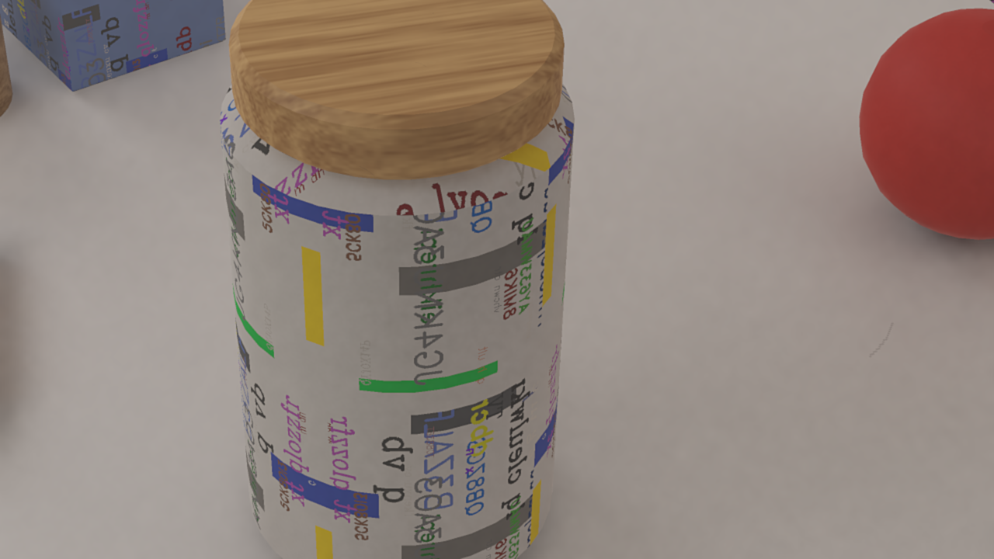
measured depth of the point at 907,502: 18.5 inches
larger camera distance the point at 387,394 or the point at 891,36: The point at 891,36
range to the point at 642,195: 22.4 inches
the jar at 398,271 distance from the point at 891,36: 12.8 inches
the jar at 398,271 camera range: 14.7 inches
distance between the point at 642,195 and the point at 558,432: 4.3 inches
